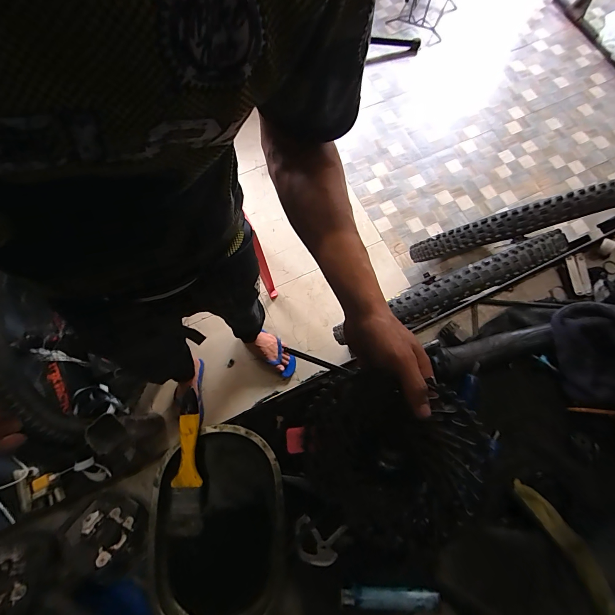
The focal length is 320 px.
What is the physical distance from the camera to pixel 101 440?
884 millimetres

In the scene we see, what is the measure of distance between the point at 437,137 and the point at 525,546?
169.8cm

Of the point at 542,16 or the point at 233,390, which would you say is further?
the point at 542,16

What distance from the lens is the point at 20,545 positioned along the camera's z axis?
37.4 cm

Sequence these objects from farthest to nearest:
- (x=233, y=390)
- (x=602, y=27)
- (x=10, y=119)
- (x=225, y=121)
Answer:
(x=602, y=27) > (x=233, y=390) > (x=225, y=121) > (x=10, y=119)

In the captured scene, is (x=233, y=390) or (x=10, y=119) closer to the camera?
(x=10, y=119)

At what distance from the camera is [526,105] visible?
1.613 meters

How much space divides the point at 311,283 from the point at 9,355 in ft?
3.001

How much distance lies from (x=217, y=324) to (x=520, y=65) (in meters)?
2.008

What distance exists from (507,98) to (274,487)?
6.785ft

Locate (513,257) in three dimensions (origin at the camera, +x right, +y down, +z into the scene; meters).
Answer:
(0.437, -0.105, 0.687)

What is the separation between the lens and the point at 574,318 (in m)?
0.403

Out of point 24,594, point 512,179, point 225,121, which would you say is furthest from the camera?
point 512,179

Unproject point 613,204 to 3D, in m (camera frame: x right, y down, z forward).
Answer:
(0.688, -0.231, 0.729)

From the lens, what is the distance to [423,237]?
57.44 inches

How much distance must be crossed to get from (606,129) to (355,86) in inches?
73.70

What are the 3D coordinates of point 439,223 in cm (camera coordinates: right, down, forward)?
(58.5, -37.2, 144.1)

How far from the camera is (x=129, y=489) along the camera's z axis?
1.334ft

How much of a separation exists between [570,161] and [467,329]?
1583 mm

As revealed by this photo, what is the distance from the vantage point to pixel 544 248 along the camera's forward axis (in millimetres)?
708

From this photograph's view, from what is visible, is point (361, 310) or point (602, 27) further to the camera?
point (602, 27)

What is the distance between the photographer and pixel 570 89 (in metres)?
1.676

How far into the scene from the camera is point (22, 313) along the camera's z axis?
1066 millimetres
